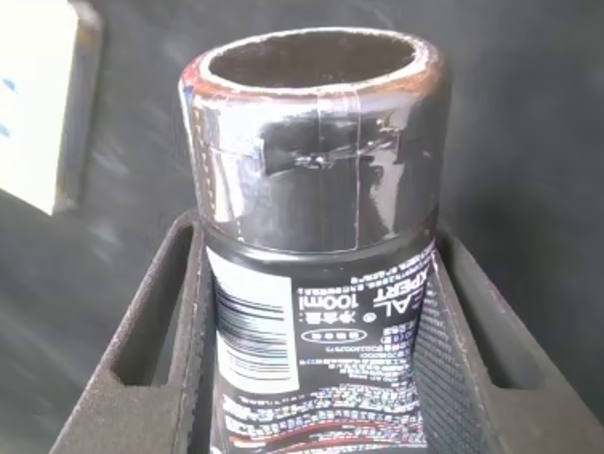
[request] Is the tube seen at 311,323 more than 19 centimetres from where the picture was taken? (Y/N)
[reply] N.
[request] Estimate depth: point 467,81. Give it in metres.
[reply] Approximately 0.185 metres.
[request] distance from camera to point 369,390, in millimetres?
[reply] Approximately 113 millimetres.
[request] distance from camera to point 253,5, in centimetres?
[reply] Approximately 20.4 centimetres.
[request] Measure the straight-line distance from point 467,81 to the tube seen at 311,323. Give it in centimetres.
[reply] Approximately 12.1 centimetres.
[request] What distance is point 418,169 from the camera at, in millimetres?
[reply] Approximately 92 millimetres.
